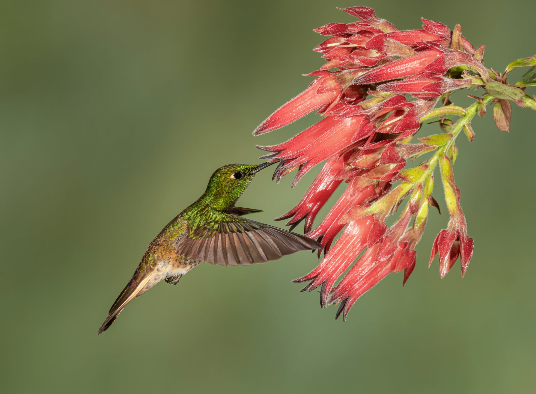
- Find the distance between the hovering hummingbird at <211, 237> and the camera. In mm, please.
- 314 mm
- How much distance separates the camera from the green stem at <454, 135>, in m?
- 0.258 m
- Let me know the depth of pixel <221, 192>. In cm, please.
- 33.4 cm
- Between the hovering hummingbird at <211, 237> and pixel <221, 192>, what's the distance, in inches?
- 1.1 in
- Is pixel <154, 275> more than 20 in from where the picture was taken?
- No
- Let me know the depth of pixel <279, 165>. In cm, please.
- 27.3 cm
